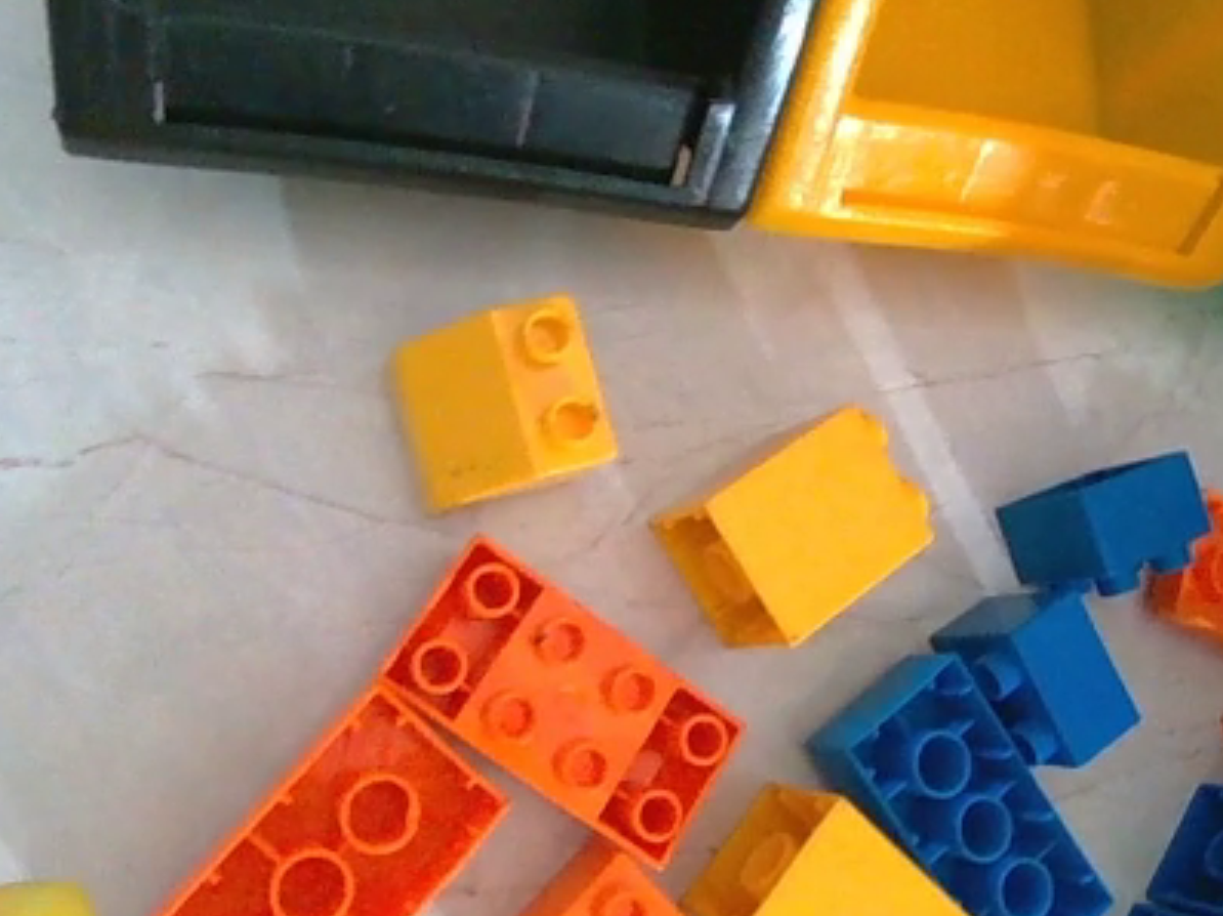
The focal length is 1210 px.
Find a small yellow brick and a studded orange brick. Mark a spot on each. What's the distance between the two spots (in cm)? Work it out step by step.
Small yellow brick: at (502, 398), depth ≈ 21.5 cm
Studded orange brick: at (508, 659), depth ≈ 21.6 cm
Gap in the image plane ≈ 4.7 cm
Depth gap = 21.6 - 21.5 = 0.1 cm
Total distance = √(gap in the image plane² + depth gap²) = √(4.7² + 0.1²) = 4.7 cm
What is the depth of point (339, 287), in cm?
23.4
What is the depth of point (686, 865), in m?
0.243
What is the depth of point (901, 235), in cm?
24.6
